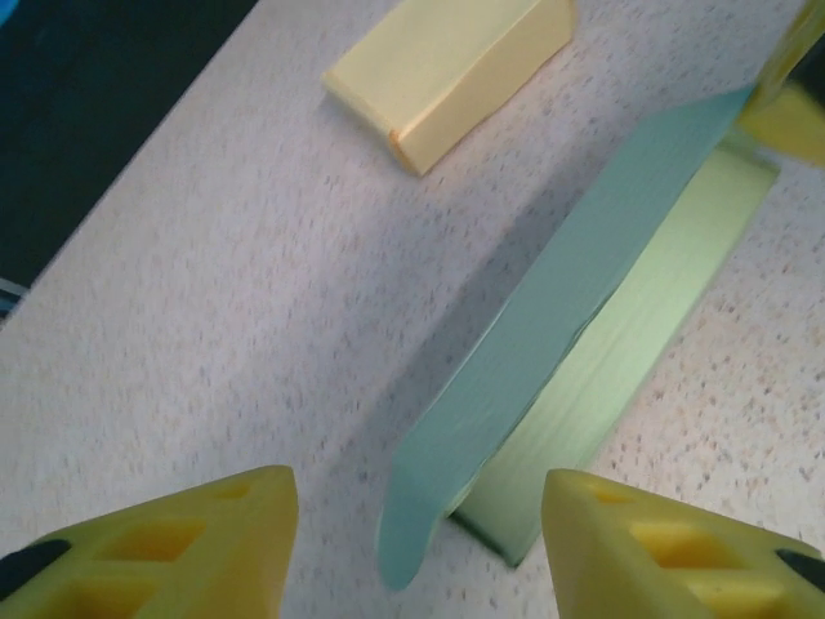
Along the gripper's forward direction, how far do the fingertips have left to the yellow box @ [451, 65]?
288 mm

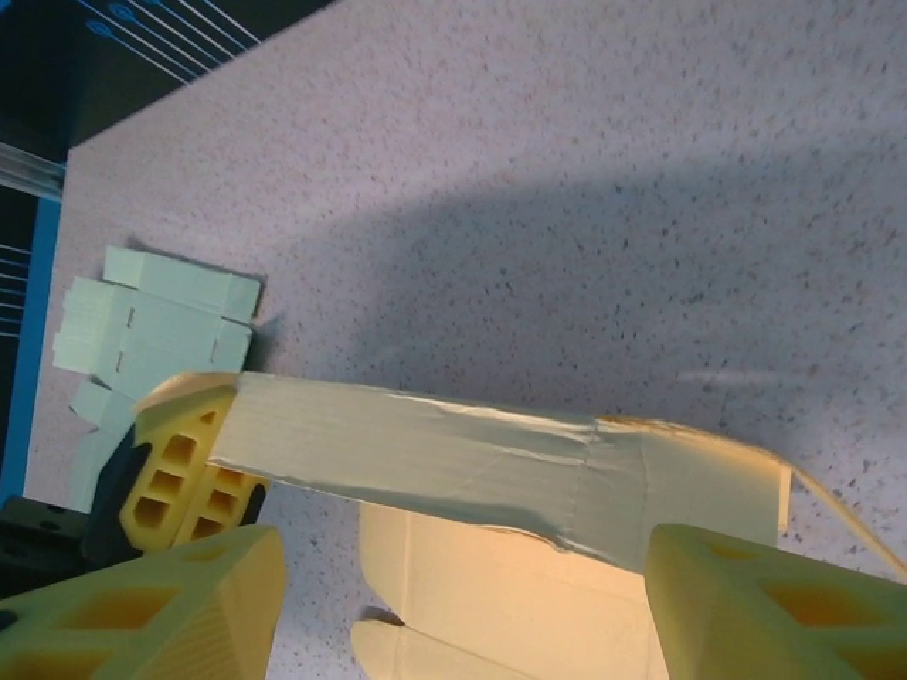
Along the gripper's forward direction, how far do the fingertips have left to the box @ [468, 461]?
62 mm

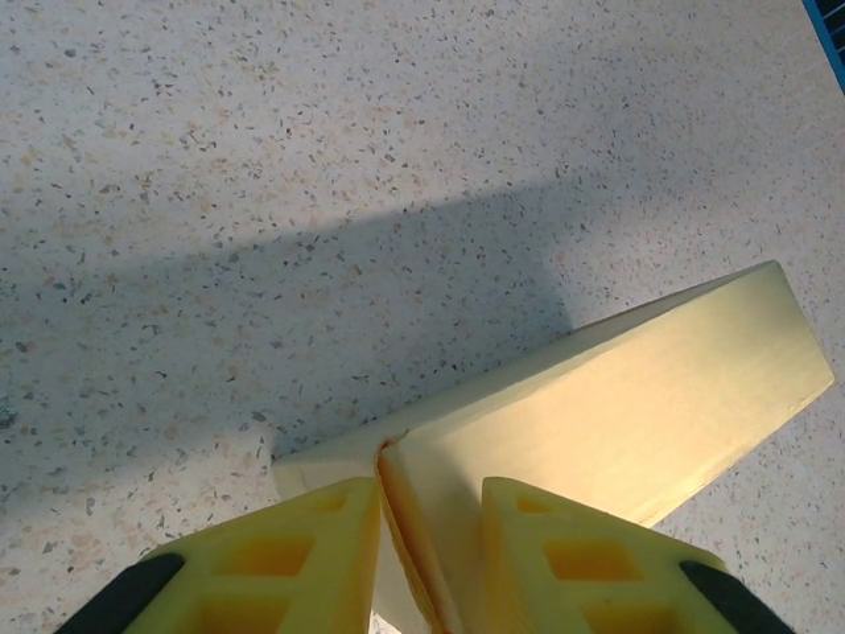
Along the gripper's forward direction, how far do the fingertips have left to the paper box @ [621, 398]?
28 mm

